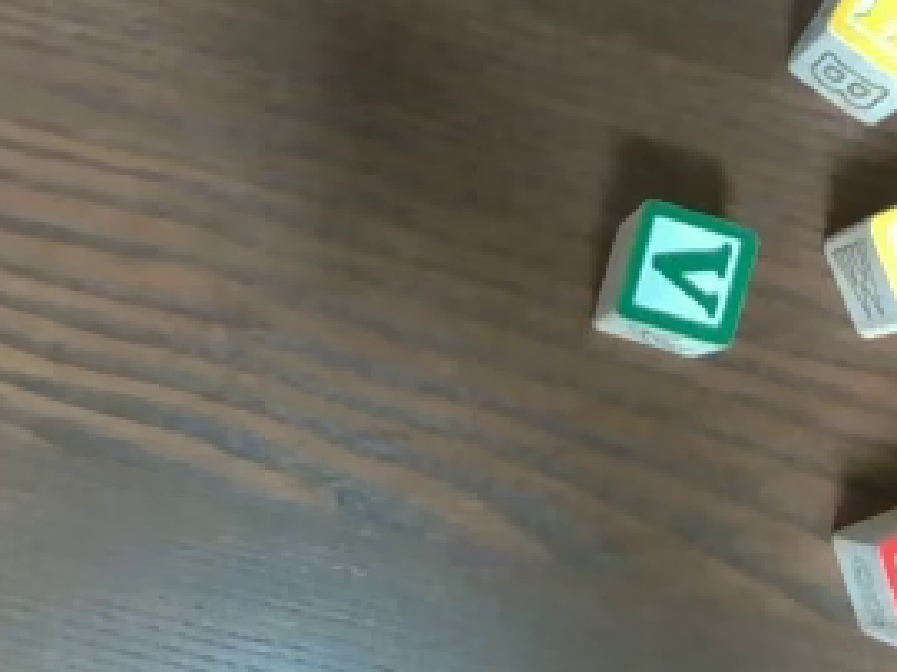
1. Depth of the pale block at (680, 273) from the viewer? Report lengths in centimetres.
26.1 cm
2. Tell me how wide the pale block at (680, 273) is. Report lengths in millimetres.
34 mm
